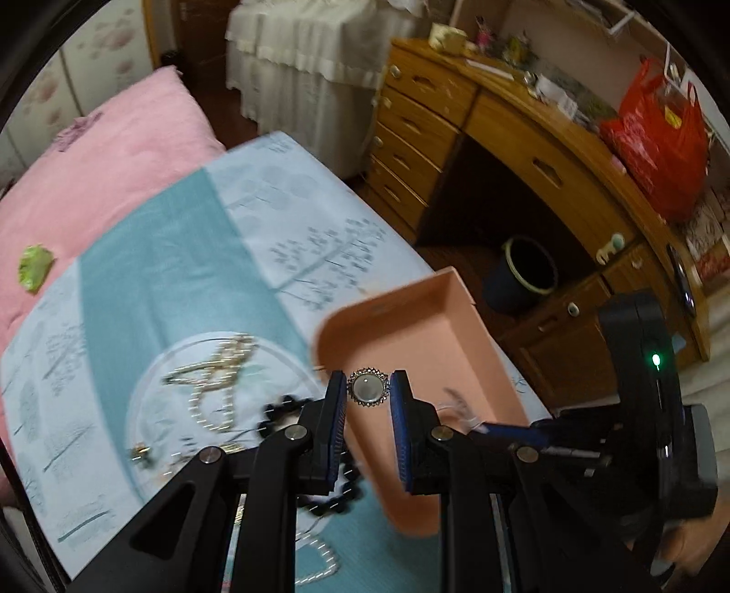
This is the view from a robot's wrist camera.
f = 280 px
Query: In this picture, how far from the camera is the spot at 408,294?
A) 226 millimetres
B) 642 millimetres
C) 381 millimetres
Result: A
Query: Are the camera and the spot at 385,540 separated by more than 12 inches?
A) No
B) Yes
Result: A
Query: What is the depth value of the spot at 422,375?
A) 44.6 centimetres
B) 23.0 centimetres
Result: B
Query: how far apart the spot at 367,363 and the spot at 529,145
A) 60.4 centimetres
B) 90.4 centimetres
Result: A
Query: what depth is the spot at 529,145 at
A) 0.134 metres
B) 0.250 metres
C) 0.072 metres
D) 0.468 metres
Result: D
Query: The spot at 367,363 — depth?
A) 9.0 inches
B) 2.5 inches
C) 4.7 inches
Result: A
